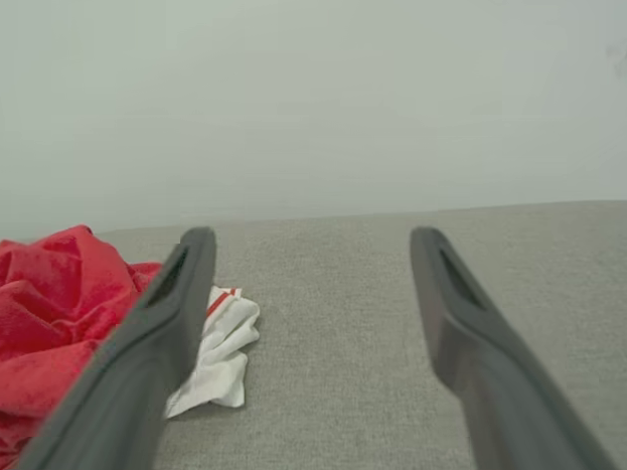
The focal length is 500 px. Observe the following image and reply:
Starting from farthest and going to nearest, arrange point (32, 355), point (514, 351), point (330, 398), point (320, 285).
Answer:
point (320, 285), point (330, 398), point (32, 355), point (514, 351)

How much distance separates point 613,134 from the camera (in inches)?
24.65

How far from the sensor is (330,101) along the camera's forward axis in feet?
2.08

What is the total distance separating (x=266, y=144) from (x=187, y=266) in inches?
23.17

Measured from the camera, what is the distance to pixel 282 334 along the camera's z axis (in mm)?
331

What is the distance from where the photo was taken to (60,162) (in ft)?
2.31

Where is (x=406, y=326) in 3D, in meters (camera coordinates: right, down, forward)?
(0.061, 0.060, 0.327)

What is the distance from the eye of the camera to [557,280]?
1.194 feet

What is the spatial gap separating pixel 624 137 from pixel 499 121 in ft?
0.53

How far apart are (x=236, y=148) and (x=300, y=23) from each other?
0.609 ft

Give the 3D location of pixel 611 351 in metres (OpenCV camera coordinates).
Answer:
(0.179, 0.070, 0.296)

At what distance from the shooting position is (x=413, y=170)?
670mm

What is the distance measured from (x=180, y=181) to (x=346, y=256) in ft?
1.21

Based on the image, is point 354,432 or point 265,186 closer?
point 354,432

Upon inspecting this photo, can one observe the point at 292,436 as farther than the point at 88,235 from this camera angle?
No

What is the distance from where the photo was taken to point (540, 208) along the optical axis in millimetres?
491

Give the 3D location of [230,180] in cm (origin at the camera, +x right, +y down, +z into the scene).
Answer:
(-11.8, -7.8, 69.4)

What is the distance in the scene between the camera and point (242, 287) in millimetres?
387

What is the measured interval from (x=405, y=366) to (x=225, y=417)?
4.24 inches

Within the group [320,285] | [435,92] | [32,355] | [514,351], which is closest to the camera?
[514,351]

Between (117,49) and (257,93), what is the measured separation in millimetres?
191

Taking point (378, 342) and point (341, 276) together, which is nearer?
point (378, 342)

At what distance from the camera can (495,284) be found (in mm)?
365
